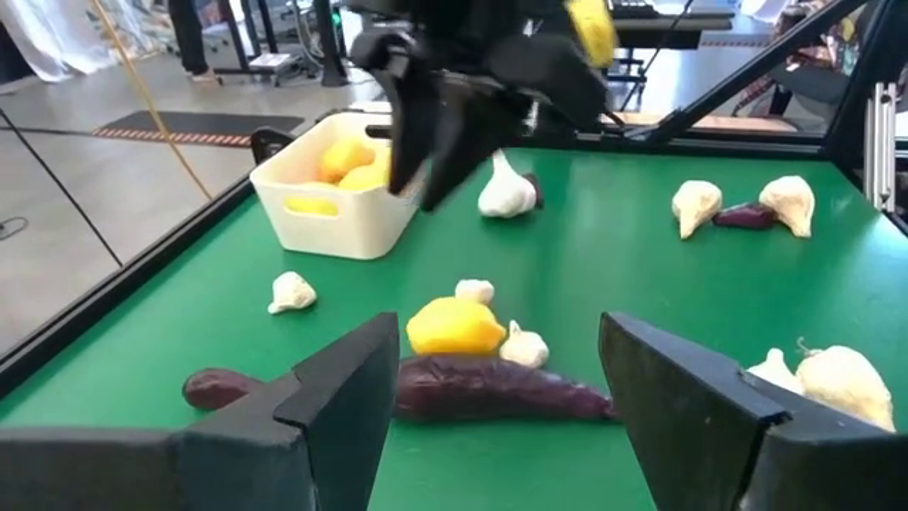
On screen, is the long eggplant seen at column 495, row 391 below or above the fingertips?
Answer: below
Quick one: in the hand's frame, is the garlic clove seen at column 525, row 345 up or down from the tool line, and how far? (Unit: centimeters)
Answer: down: 11.7 centimeters
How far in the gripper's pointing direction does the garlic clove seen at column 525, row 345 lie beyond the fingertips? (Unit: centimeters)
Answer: 19.8 centimeters
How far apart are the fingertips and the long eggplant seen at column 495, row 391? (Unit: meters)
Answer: 0.202 meters
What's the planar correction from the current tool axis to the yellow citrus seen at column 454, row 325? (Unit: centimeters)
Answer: left: 1.3 centimeters; down: 10.3 centimeters
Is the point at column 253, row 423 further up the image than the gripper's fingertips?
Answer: no
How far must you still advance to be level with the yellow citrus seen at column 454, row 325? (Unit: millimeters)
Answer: 202 millimeters
